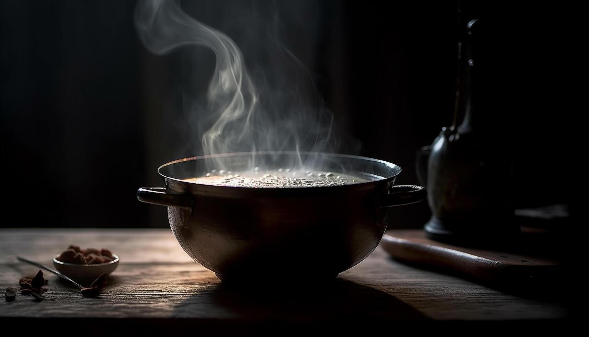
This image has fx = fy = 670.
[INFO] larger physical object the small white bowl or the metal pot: the metal pot
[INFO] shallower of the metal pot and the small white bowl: the metal pot
